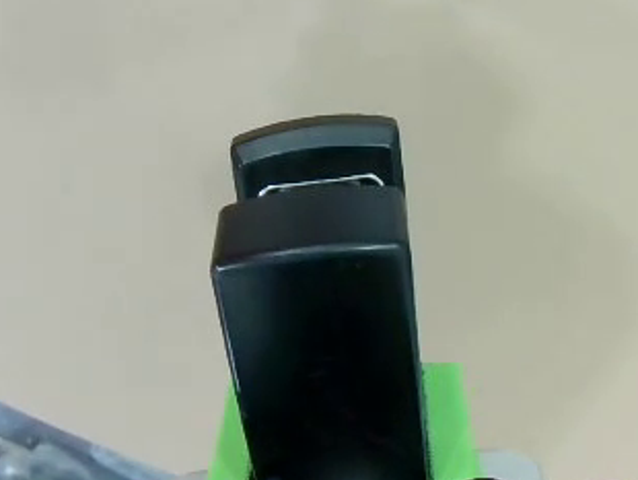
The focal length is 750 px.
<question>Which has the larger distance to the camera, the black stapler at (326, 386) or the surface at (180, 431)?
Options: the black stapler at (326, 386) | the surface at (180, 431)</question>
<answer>the surface at (180, 431)</answer>
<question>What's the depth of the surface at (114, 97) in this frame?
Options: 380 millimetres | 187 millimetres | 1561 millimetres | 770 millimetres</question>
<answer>380 millimetres</answer>
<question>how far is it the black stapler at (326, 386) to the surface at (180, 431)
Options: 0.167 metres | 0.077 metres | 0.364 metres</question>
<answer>0.364 metres</answer>
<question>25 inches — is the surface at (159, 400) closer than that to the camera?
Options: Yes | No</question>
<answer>Yes</answer>
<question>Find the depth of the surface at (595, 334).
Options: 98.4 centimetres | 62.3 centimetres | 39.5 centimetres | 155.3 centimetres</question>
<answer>39.5 centimetres</answer>
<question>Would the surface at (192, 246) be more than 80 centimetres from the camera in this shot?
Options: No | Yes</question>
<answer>No</answer>
